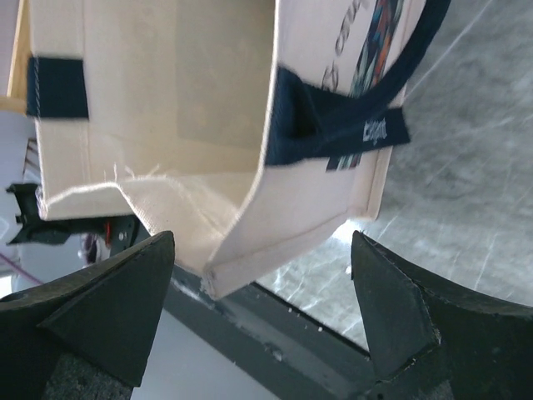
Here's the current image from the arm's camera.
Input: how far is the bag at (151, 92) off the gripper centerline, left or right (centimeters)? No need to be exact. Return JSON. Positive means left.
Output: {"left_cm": 9}
